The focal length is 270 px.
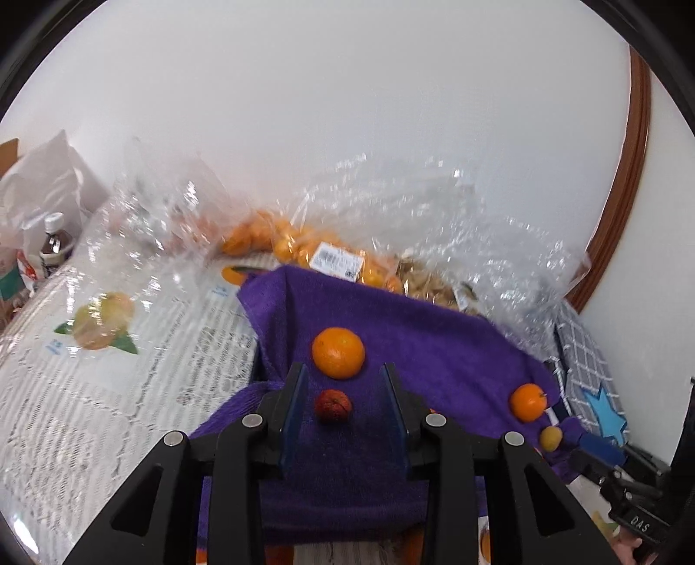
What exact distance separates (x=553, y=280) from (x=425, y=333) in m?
0.214

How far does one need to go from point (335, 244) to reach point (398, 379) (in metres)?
0.246

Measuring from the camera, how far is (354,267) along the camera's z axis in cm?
31.4

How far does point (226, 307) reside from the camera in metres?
0.226

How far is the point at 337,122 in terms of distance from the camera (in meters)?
0.319

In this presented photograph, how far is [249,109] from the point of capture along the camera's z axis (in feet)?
0.956

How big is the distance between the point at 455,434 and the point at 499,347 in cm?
27.8

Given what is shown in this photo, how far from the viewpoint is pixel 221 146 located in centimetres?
31.6

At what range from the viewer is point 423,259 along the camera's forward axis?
1.162ft

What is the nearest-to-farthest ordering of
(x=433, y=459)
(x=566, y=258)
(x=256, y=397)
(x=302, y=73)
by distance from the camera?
(x=433, y=459), (x=256, y=397), (x=566, y=258), (x=302, y=73)

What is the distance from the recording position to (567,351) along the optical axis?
299mm

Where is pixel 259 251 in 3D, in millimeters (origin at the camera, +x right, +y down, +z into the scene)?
(-106, -64, 326)

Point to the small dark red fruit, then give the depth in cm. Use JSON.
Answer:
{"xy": [332, 405], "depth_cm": 15.9}

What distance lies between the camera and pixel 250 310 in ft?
0.620

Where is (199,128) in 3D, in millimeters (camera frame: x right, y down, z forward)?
(-213, -257, 293)

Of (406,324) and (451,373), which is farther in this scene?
(406,324)

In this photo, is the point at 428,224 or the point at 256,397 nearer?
the point at 256,397

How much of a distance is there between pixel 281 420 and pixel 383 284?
253 mm
